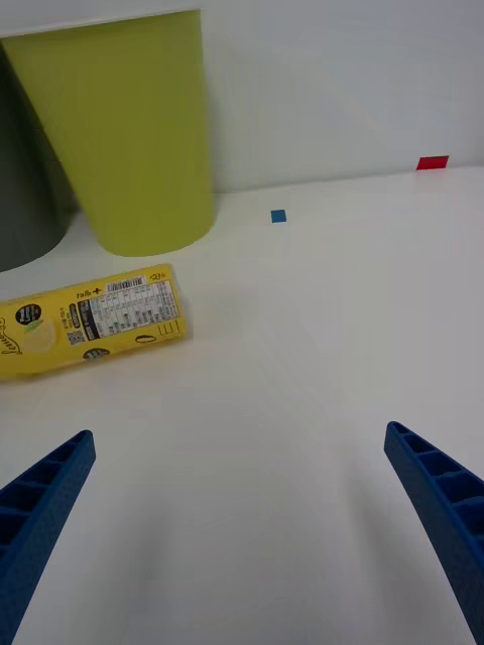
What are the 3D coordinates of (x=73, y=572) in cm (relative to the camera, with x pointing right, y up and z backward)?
(-8.8, -13.3, -21.0)

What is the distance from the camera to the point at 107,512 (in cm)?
23.4

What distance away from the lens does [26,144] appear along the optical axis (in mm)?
452

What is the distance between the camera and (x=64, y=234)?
1.792ft

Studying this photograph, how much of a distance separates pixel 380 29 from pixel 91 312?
491 millimetres

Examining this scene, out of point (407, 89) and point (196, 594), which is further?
point (407, 89)

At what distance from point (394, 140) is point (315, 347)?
40.9cm

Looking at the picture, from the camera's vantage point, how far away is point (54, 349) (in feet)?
1.001

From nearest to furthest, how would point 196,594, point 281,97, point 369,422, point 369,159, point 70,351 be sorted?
1. point 196,594
2. point 369,422
3. point 70,351
4. point 281,97
5. point 369,159

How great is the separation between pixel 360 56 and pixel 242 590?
0.585 metres

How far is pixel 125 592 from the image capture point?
7.87 inches

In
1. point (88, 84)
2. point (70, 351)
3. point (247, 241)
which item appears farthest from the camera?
point (247, 241)

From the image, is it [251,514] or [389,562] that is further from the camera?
[251,514]

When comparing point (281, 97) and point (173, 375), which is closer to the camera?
point (173, 375)

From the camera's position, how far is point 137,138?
1.262 feet

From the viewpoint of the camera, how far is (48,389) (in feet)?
1.051

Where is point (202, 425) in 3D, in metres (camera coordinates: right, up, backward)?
(-0.025, -0.070, -0.276)

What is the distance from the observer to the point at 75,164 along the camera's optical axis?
16.11 inches

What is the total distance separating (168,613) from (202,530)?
4.1cm

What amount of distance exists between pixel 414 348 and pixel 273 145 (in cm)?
38.8

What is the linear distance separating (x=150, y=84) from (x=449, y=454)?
1.261 ft

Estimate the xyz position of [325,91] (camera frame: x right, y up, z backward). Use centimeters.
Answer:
(11.7, 31.3, -52.4)

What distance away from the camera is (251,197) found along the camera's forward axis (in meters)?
0.588
